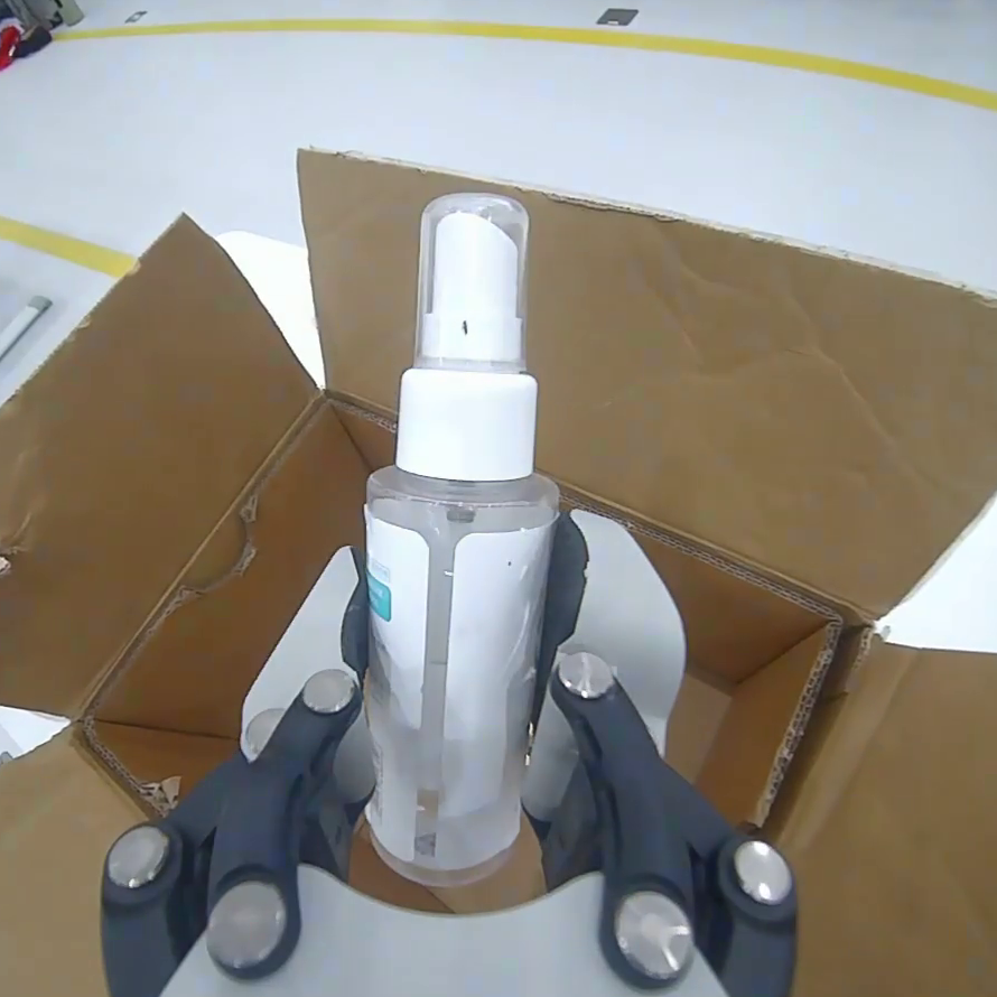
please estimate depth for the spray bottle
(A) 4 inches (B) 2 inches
(A)
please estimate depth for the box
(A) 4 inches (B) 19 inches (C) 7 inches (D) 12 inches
(C)
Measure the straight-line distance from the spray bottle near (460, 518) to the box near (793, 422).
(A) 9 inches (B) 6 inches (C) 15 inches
(B)
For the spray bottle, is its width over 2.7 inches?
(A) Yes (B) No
(B)
